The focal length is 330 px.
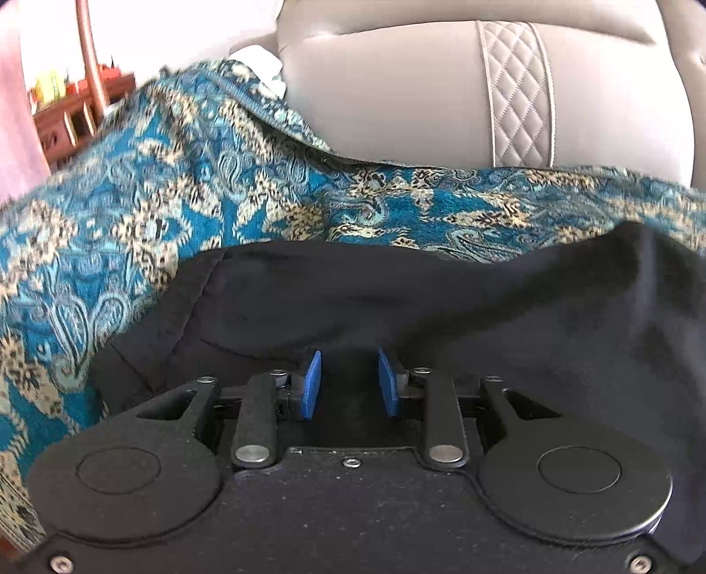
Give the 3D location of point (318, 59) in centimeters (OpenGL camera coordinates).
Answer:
(-5.0, 33.9, -42.9)

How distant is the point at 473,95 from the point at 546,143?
11.6 centimetres

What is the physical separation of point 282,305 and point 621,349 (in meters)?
0.183

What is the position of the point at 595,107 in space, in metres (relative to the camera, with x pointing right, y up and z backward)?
(0.325, 0.227, -0.302)

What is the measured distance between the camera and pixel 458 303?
0.163 m

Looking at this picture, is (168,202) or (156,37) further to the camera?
(156,37)

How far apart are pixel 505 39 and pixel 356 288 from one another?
40.6cm

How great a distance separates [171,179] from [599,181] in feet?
1.640

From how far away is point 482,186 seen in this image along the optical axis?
35.7 centimetres

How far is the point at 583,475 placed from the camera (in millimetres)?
43

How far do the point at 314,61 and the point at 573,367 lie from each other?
0.518 metres

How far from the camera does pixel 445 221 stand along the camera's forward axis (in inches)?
11.36

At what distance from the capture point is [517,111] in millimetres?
344

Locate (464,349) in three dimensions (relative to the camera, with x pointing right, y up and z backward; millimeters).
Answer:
(52, -33, -143)

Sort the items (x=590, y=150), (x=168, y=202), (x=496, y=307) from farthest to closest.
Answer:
(x=590, y=150) → (x=168, y=202) → (x=496, y=307)

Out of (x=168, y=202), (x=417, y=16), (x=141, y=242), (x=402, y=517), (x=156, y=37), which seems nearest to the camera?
(x=402, y=517)

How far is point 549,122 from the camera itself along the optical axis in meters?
0.335

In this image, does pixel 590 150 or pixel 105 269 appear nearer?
pixel 105 269

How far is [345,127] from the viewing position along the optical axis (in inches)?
17.28

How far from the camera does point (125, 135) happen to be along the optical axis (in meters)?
0.328

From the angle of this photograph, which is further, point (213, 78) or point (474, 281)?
point (213, 78)

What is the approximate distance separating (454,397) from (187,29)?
114.5 cm

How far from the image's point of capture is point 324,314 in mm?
180
